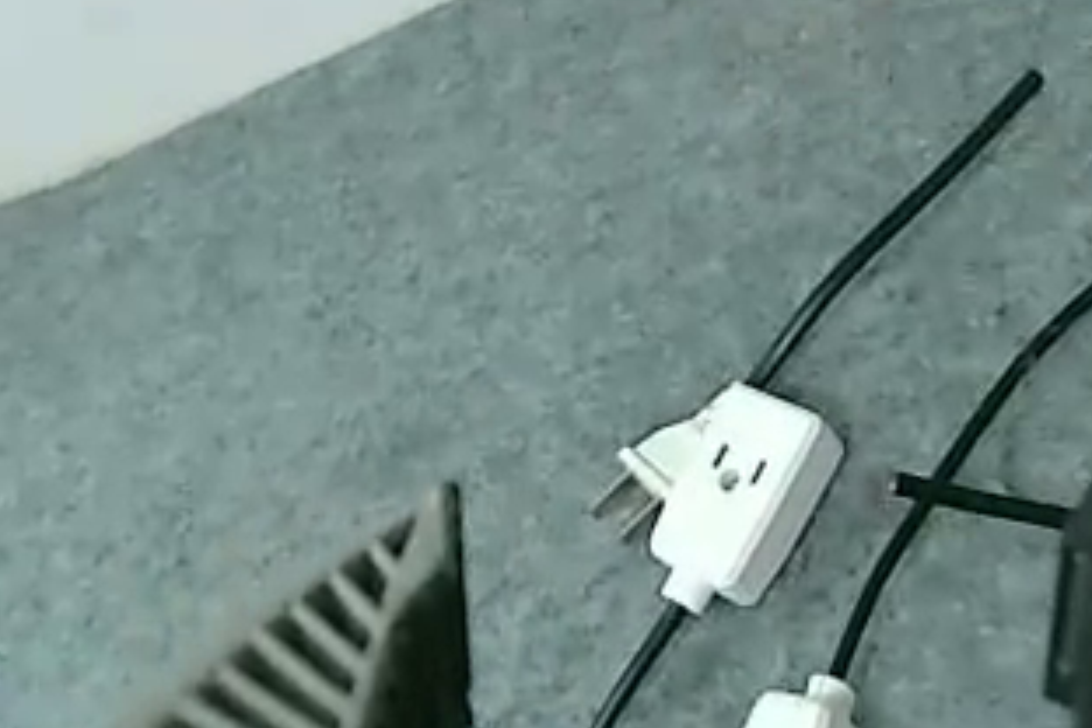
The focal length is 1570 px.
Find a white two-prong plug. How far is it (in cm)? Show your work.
Location: (736, 477)
Opposite edges: (666, 572), (769, 393)
Apparent size = sqrt((769 - 666)^2 + (572 - 393)^2) = 207 px
Physical size ≈ 5.2 cm
Depth = focal length * physical size / apparent size = 1570 * 5.2 / 207 = 39.4 cm
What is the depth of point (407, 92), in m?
0.573
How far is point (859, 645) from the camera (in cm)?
37.6
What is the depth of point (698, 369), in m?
0.445
